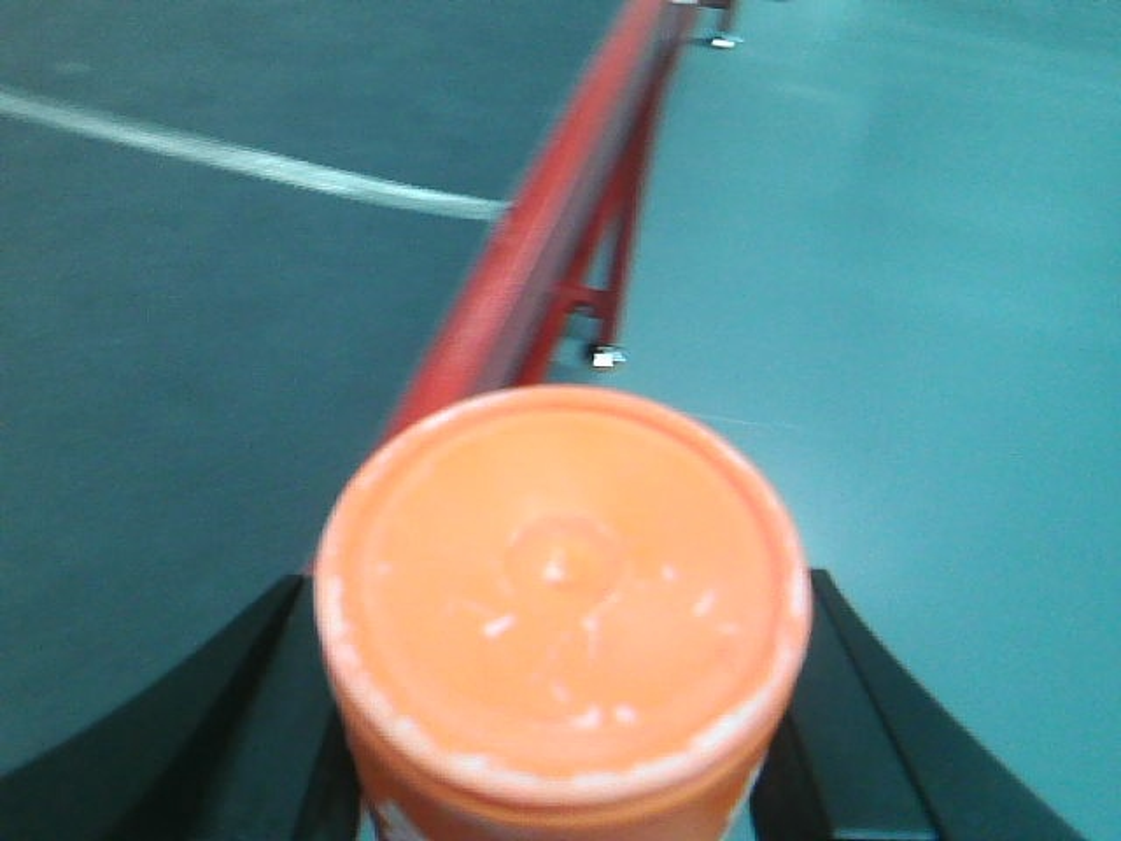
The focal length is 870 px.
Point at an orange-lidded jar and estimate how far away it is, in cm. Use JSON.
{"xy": [561, 579], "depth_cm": 9.0}
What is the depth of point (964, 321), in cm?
200.3
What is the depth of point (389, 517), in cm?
9.3
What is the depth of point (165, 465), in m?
0.46
